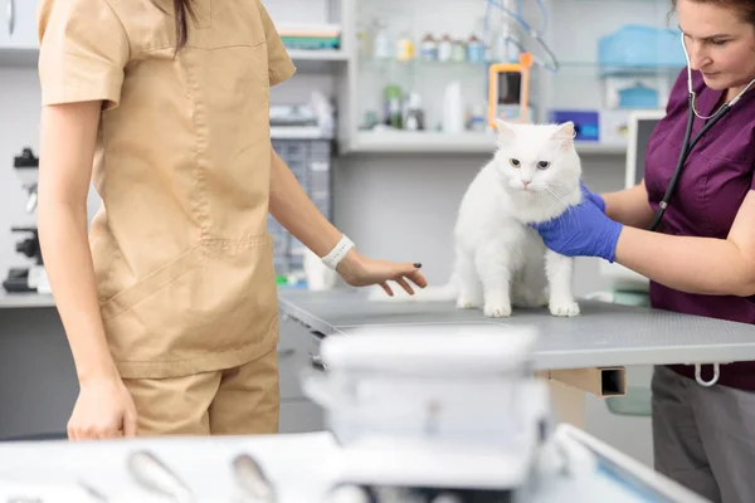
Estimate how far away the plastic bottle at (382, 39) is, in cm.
251.6
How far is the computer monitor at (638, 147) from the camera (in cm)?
229.7
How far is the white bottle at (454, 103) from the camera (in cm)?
253.3
